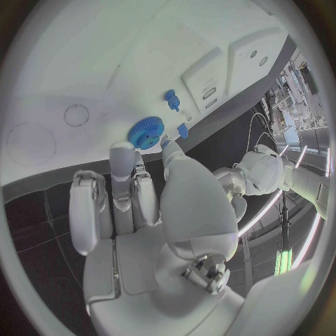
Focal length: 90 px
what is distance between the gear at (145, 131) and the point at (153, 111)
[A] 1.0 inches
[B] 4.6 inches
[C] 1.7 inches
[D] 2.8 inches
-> [A]
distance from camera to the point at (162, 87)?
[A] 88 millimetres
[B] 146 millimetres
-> [A]
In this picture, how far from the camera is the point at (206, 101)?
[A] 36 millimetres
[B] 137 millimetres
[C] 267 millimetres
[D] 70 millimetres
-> [B]
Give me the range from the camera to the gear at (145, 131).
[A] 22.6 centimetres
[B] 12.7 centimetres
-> [B]
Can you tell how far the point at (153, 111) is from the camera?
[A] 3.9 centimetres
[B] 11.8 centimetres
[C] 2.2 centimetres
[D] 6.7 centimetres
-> [B]
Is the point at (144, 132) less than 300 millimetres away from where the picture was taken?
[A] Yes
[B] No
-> [A]
